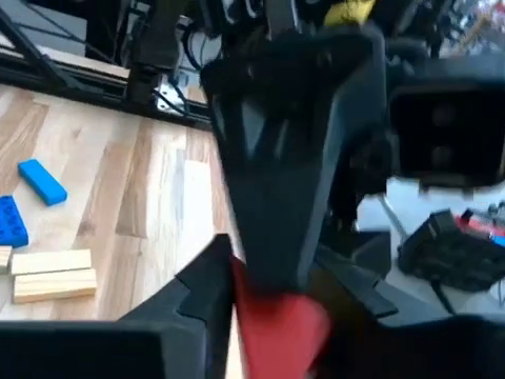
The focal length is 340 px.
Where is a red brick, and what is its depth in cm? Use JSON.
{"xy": [284, 322], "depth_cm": 8.2}
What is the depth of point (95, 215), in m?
0.442
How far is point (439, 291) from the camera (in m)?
1.886
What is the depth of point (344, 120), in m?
0.108
